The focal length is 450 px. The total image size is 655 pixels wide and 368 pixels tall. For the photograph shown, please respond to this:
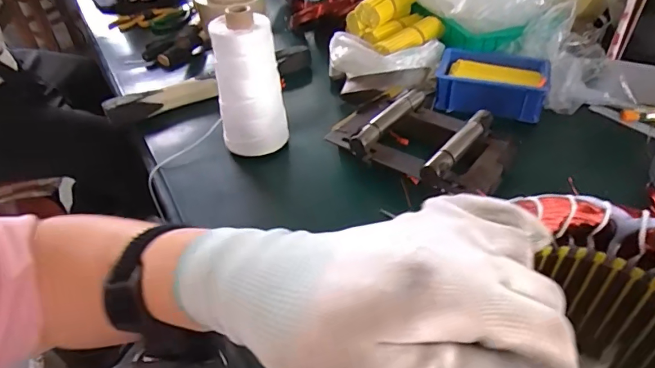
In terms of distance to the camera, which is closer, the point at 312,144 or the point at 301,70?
the point at 312,144

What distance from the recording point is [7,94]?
0.973 meters

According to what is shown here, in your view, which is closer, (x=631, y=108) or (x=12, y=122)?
(x=631, y=108)

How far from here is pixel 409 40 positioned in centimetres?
68.4

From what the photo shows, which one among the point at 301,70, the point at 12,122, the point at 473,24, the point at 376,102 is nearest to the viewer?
the point at 376,102

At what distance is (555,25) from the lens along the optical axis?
25.05 inches

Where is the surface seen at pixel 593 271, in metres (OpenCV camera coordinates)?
(0.146, 0.048, 0.246)

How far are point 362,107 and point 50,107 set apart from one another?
802 mm

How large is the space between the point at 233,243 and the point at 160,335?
7.9cm

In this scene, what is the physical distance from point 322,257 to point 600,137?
0.685 meters

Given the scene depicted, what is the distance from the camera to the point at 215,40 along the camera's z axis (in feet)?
1.614

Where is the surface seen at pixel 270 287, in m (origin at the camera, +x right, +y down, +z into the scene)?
(-0.024, 0.043, 0.186)

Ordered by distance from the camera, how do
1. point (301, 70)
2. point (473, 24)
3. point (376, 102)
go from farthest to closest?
point (301, 70), point (473, 24), point (376, 102)

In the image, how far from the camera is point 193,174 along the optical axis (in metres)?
0.585

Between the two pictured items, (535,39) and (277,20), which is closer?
(535,39)

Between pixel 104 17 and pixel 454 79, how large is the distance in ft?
3.079

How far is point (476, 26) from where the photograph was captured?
0.687m

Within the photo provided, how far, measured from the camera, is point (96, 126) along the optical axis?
1005 mm

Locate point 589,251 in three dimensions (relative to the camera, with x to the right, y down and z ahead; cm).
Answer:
(14.3, 3.7, 24.5)

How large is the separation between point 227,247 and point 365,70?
1.642 ft

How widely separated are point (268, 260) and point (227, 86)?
36.9 centimetres

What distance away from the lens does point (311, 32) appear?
2.919 ft

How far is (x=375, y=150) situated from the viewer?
0.530m
